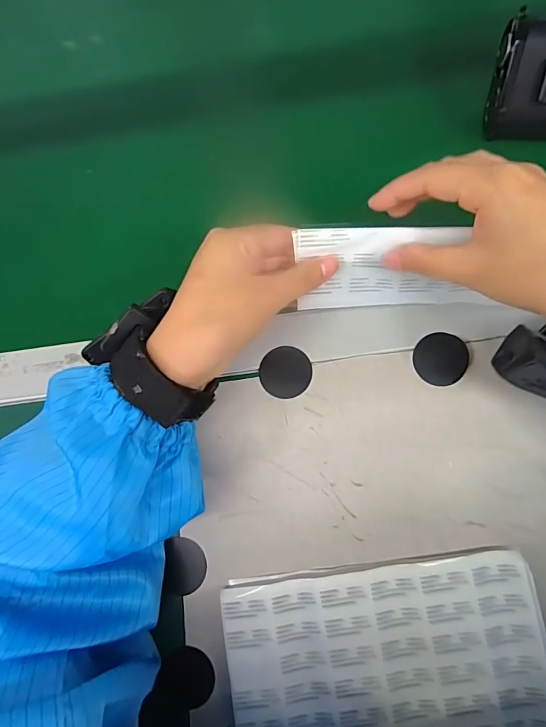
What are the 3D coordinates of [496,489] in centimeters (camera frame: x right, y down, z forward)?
(15.2, 8.6, 27.3)

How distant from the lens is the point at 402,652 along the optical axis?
10.05 inches

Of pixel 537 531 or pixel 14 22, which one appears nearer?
pixel 537 531

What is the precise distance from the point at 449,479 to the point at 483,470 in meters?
0.024

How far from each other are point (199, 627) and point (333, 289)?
247mm

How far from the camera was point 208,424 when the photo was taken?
0.986 ft

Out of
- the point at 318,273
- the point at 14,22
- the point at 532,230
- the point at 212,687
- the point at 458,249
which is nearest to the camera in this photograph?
the point at 532,230

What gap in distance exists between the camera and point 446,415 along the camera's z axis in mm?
282

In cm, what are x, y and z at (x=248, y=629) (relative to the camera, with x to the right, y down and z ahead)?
(-1.6, 17.5, 26.6)

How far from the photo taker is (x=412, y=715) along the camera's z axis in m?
0.249

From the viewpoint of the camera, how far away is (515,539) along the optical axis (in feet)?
0.873

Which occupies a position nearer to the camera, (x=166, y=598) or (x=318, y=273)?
(x=318, y=273)

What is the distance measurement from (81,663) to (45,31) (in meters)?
0.696

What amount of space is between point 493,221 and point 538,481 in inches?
7.13

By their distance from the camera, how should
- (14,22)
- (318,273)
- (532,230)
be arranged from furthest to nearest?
(14,22)
(318,273)
(532,230)

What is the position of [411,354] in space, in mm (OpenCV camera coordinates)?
(99, -6, 294)

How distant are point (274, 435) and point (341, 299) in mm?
107

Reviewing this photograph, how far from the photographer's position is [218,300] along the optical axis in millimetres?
217

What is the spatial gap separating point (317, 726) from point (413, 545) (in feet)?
0.418

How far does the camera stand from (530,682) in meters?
0.242

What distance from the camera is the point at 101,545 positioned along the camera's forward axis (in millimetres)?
210

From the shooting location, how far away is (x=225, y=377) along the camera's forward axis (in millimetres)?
298

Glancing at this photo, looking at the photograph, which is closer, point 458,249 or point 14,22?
point 458,249
